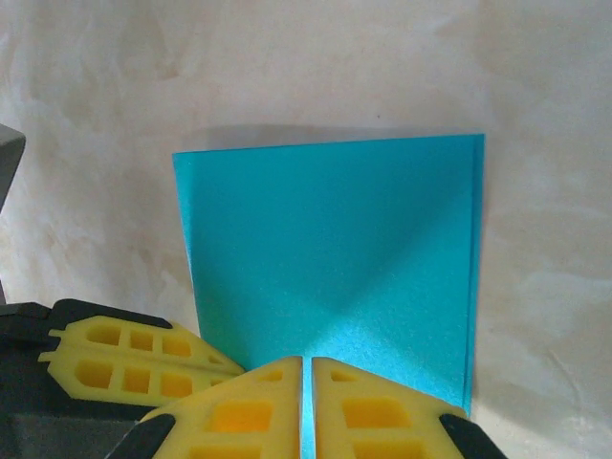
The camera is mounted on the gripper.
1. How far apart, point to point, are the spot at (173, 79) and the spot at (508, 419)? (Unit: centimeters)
14.2 cm
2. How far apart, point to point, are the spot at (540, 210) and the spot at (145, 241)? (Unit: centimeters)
14.4 cm
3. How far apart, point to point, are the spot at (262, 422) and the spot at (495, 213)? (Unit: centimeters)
6.4 cm
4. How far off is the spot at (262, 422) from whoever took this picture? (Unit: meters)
0.071 m
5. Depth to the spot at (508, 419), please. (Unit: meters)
0.088 m
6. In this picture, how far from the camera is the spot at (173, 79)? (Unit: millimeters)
130 mm
